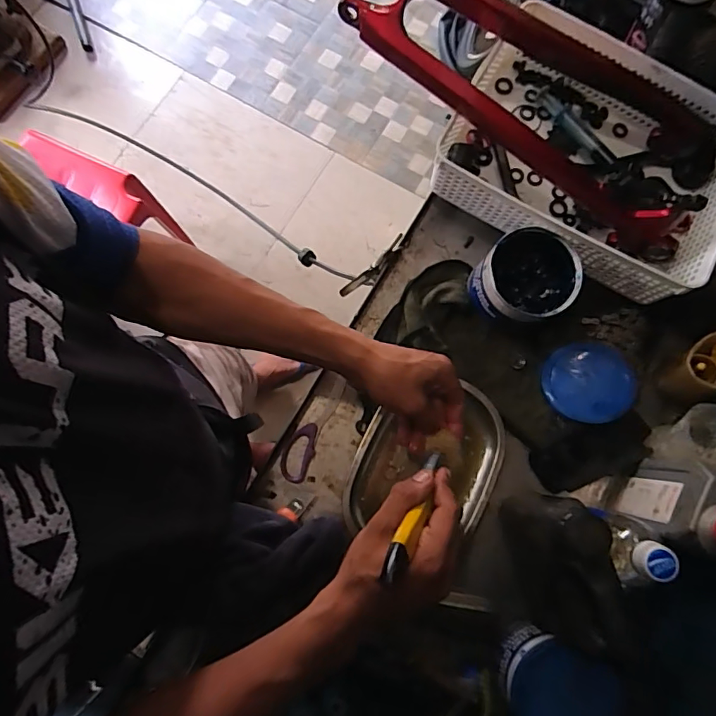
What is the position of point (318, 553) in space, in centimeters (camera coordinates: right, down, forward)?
(-4.2, 20.5, 50.8)

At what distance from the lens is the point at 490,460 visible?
570 mm

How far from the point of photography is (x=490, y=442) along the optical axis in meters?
0.571

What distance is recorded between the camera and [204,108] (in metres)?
1.641

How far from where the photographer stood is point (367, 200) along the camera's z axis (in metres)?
1.562

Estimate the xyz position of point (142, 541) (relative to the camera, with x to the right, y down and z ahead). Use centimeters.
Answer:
(-13.9, 11.9, 31.3)

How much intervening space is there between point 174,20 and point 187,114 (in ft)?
1.268

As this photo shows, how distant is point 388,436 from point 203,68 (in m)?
1.636

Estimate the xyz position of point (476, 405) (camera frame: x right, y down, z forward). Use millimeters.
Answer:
(142, 57, 581)

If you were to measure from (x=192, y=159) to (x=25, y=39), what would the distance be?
62.2 cm

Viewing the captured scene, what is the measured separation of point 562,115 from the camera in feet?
2.038

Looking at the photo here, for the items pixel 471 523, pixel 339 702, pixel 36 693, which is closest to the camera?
pixel 36 693

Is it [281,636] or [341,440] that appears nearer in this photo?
[281,636]

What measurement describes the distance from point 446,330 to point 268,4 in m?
1.732

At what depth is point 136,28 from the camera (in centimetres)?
169.6

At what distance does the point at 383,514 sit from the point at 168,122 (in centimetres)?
167.4

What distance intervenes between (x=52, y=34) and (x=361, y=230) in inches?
49.94

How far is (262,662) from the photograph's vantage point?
37.7 centimetres

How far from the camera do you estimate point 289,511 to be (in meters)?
0.550

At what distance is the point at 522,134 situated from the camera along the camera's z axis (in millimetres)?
530

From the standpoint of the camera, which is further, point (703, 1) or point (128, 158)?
point (128, 158)

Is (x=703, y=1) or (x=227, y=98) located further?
(x=227, y=98)

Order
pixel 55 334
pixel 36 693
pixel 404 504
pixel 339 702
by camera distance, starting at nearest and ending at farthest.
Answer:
pixel 36 693
pixel 55 334
pixel 404 504
pixel 339 702
